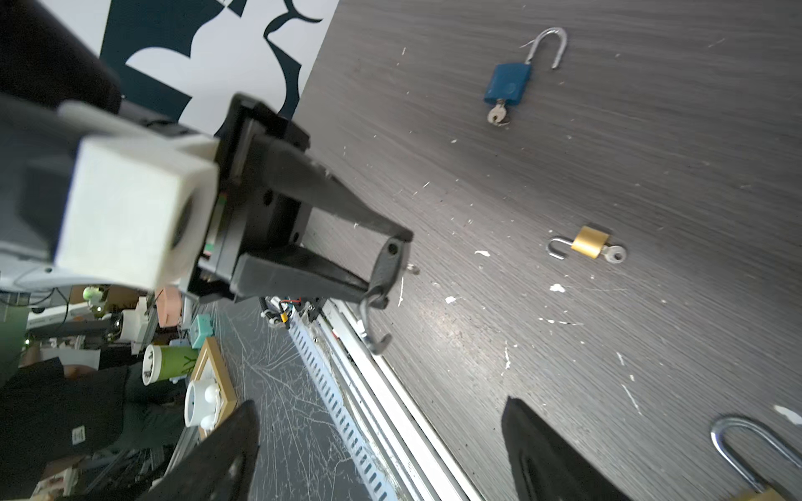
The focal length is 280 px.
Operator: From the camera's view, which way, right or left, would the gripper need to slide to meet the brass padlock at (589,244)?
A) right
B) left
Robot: A) right
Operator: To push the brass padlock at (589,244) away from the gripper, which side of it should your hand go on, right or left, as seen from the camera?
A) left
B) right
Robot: A) left
